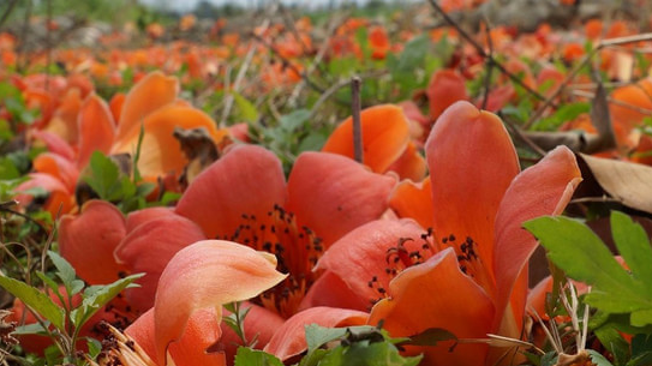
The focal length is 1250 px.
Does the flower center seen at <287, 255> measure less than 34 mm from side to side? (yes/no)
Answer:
No
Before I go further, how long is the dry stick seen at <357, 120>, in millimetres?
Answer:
43 mm
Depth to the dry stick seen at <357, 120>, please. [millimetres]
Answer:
614 mm
